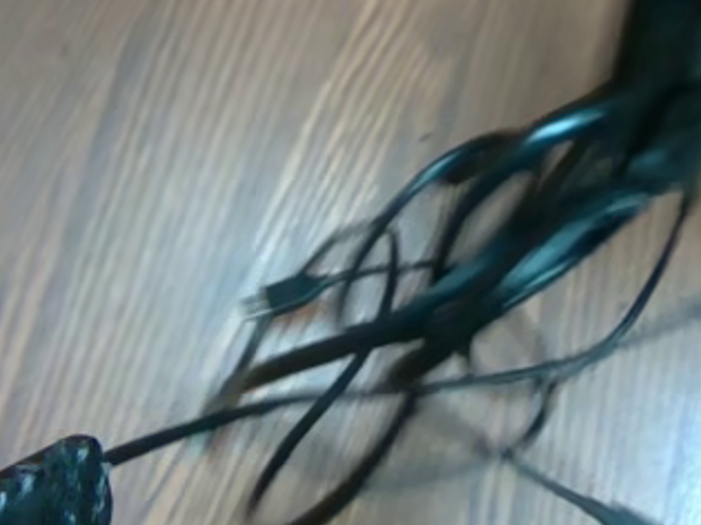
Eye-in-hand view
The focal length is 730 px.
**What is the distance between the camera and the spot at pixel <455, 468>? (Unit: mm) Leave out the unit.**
405

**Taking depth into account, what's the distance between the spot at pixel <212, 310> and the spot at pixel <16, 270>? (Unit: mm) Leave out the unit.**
108

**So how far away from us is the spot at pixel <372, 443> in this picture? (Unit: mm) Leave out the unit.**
409

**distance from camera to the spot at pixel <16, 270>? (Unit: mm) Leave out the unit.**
434

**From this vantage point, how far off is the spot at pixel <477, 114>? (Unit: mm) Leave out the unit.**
444

